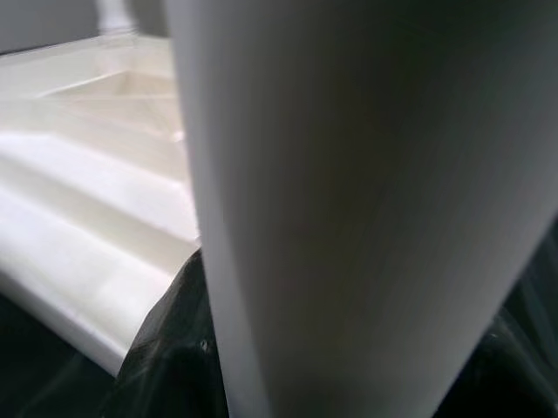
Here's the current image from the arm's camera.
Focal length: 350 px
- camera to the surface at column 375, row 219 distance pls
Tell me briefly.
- Approximately 5.1 cm.
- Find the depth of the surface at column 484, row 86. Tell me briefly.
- It's roughly 4.3 cm from the lens.
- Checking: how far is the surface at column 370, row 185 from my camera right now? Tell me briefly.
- About 4.9 cm.
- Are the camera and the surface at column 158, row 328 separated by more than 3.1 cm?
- Yes.
